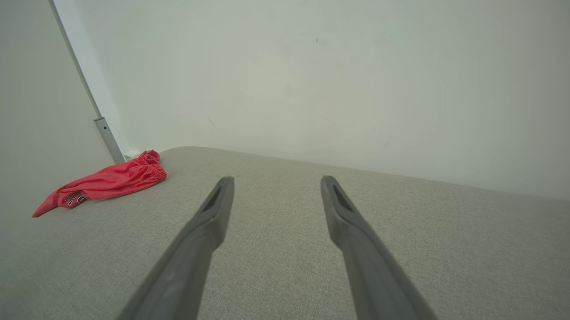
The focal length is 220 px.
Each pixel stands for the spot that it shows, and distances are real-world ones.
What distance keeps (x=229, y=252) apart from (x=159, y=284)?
0.223 m

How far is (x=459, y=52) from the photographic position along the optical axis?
39.3cm

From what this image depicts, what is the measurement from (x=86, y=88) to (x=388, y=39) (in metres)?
1.141

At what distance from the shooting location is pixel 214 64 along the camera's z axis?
64.3 centimetres

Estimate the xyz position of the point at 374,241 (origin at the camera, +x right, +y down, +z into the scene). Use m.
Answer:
(0.029, 0.026, 0.069)

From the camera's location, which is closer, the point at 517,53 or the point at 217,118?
the point at 517,53

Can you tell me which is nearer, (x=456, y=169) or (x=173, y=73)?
(x=456, y=169)

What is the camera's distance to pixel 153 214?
345mm

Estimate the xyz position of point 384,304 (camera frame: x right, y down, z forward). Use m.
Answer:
(0.025, 0.037, 0.054)

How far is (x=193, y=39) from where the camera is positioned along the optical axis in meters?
0.641

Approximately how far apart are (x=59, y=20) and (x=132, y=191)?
88.3 cm

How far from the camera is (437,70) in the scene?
0.419 meters

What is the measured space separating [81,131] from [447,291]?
1.250 metres

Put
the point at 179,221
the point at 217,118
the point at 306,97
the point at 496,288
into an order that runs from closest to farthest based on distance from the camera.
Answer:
the point at 496,288
the point at 179,221
the point at 306,97
the point at 217,118

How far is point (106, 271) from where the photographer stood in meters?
0.266

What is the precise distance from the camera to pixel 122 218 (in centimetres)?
35.0

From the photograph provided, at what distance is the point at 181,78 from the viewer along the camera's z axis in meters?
0.724

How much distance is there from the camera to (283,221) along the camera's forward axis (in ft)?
0.995

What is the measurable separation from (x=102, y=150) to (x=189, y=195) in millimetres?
904

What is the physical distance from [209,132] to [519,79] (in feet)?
2.588

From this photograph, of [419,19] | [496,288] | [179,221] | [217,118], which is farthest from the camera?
[217,118]

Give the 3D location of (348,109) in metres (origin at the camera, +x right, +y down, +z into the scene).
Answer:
(0.158, -0.119, 0.528)
